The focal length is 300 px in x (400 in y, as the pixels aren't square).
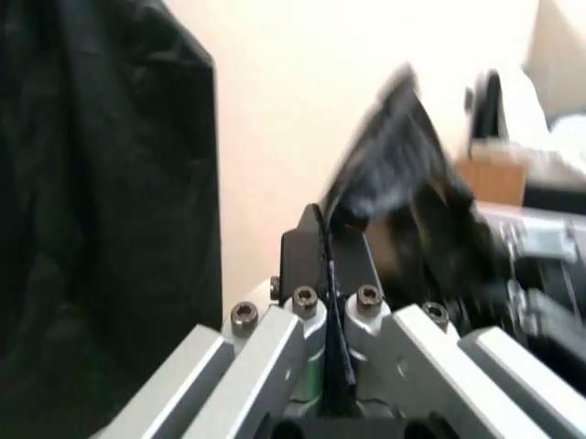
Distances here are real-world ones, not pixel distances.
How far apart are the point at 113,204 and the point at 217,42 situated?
0.742ft

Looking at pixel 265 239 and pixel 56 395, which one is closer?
pixel 56 395

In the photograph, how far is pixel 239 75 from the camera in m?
0.456

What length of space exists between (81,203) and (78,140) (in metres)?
0.046

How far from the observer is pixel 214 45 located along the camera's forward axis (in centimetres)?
41.5

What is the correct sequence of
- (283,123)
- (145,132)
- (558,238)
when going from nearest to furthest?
(558,238)
(145,132)
(283,123)

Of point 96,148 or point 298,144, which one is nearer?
point 96,148

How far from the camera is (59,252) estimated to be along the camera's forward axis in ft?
0.943

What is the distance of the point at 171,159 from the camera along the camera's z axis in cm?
32.8

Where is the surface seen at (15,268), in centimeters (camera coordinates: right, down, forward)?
(-24.1, 3.1, 25.5)

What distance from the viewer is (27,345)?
0.924ft

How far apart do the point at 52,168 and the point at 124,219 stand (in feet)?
0.238

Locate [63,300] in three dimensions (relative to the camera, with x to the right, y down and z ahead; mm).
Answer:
(-239, 62, 308)

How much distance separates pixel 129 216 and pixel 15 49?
0.447 feet

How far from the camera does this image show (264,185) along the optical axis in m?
0.534

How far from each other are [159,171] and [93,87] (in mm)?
84

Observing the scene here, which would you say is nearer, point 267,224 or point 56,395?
point 56,395

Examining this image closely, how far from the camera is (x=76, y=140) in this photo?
269mm

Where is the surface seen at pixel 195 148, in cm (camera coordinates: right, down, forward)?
(-11.0, -6.3, 34.0)

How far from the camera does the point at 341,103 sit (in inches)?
26.92

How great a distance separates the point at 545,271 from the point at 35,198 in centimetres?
41.7

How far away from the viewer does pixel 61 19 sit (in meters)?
0.246

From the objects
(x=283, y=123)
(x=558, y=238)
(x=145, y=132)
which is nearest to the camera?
(x=558, y=238)
